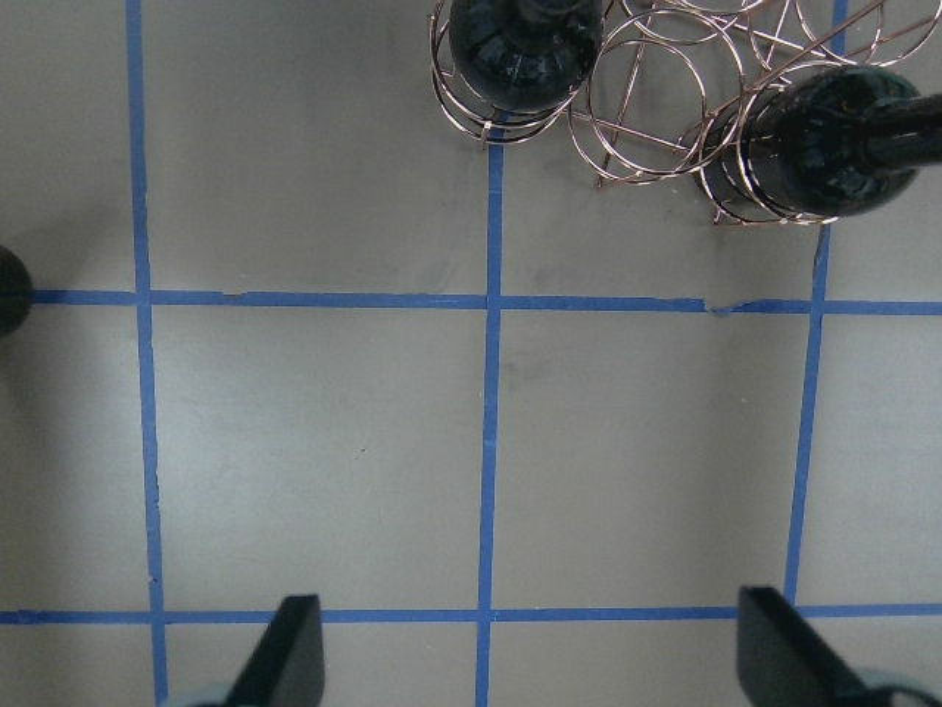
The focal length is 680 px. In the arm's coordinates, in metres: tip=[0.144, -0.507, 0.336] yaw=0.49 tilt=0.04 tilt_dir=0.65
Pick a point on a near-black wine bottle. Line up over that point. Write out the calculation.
Near-black wine bottle: pixel (524, 52)
Going straight down, the gripper lands at: (474, 394)
Error right in the image ≈ 0.018 m
Error up in the image ≈ 0.175 m
Image right, in the arm's axes = (cos(yaw), sin(yaw)) = (cos(0.49), sin(0.49)) = (0.882, 0.471)
Image up, in the arm's axes = (-sin(yaw), cos(yaw)) = (-0.471, 0.882)
Move = error right × image right + error up × image up = 0.018 × (0.882, 0.471) + 0.175 × (-0.471, 0.882) = (-0.067, 0.163) m
Goal = tip + move = (0.144, -0.507) + (-0.067, 0.163) = (0.077, -0.344) m
Distance to move = √((-0.067)² + 0.163²) = 0.176 m
Already lined up (within 0.02 m)? 0.176 ≥ 0.02, so no
